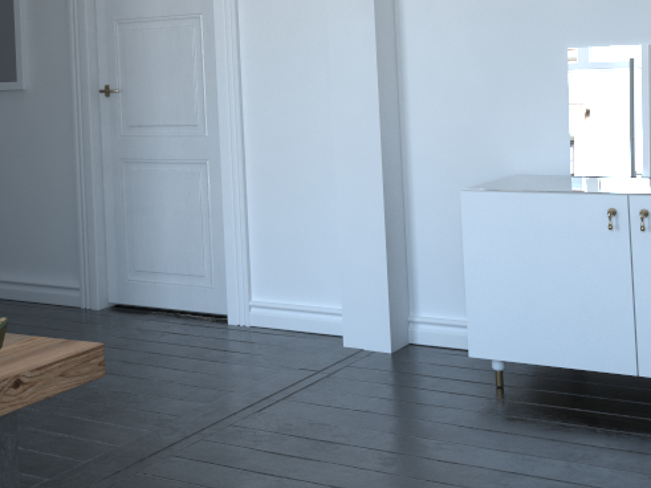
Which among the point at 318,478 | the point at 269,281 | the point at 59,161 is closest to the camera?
the point at 318,478

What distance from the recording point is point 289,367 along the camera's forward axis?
16.1ft

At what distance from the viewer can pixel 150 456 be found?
3.86m

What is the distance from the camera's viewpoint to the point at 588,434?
404 centimetres

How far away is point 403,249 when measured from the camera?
5.19 m

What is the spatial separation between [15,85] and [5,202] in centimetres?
65

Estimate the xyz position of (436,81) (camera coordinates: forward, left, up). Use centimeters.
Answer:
(502, -47, 69)

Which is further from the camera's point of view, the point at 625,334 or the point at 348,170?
the point at 348,170

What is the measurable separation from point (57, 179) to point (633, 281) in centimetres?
314

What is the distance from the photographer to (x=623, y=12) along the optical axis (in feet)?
15.1

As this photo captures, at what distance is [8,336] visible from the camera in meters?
2.37

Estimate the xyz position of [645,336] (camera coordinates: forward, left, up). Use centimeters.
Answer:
(422, -107, -29)

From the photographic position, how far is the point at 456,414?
14.0 feet

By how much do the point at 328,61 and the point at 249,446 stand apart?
1.97 meters

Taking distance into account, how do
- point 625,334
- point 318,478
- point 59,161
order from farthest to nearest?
point 59,161 > point 625,334 > point 318,478

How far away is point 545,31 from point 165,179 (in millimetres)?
2078

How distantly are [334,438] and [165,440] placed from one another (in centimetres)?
56

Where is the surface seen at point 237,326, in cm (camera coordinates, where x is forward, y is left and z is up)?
(564, 42, -38)

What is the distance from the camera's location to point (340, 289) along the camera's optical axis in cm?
540

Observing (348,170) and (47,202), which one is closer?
(348,170)

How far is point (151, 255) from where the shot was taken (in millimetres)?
5958

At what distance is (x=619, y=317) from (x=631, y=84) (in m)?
0.95

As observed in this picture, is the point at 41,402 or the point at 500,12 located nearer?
the point at 41,402
